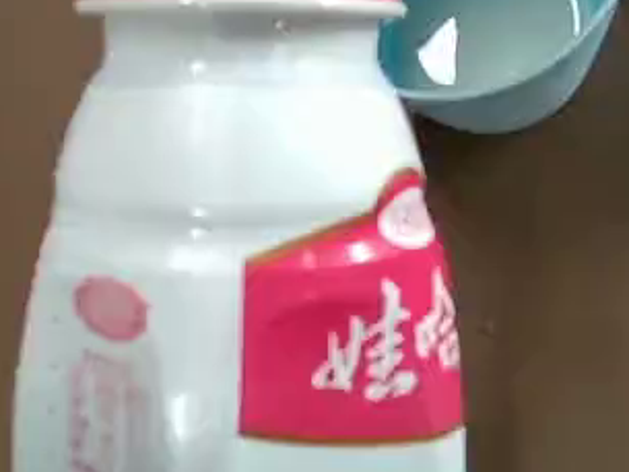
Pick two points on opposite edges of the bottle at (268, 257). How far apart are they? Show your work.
True size ≈ 4.8 cm
Opposite edges: (40, 257), (444, 257)
Apparent size = 444 - 40 = 404 px
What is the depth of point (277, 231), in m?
0.09
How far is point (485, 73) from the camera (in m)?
0.24
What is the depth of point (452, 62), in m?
0.24
